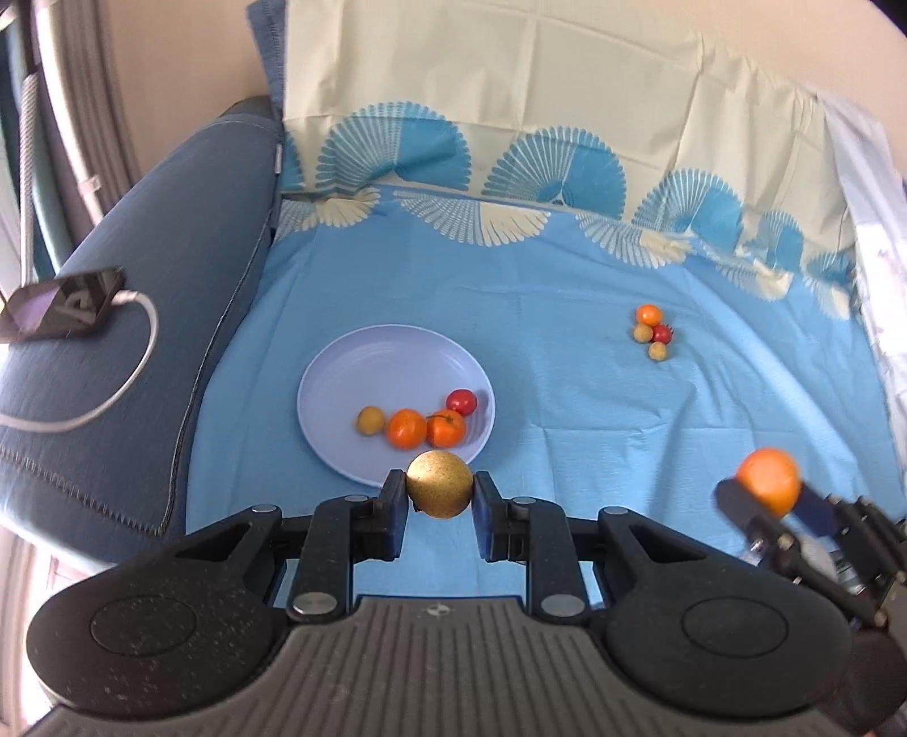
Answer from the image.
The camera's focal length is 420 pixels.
As the image shows it, is the red fruit located at (662, 334) left or right of the plate located at (389, 367)?
right
Across the image, toward the orange fruit located at (770, 474), which way does the small yellow-brown fruit located at (439, 479) need to go? Left or right?
right
hey, quick one: if someone slid the small yellow-brown fruit located at (439, 479) over to the red fruit located at (662, 334), would it be getting closer to the camera or farther from it?
farther
Judging by depth from the camera, is the red fruit located at (662, 334) closer or farther than the orange fruit located at (770, 474)?
farther
Against the orange fruit located at (770, 474), is the plate located at (389, 367) nearer to or farther from the camera? Reply closer or farther.
farther
Is the small yellow-brown fruit located at (439, 479) thinner than 4 cm across? True or false?
True.
